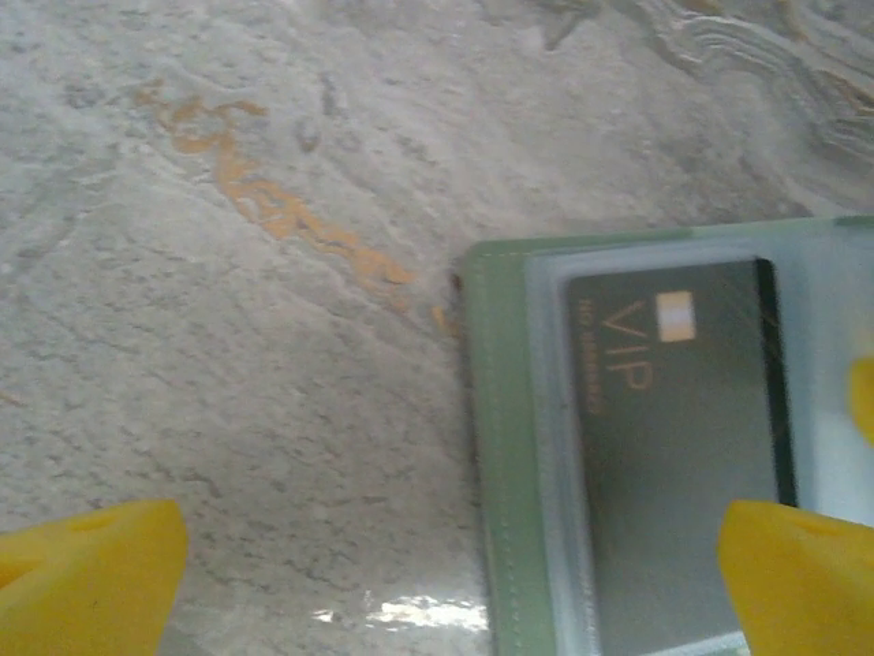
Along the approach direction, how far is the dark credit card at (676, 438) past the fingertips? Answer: 3.0 centimetres
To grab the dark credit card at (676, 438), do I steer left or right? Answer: right
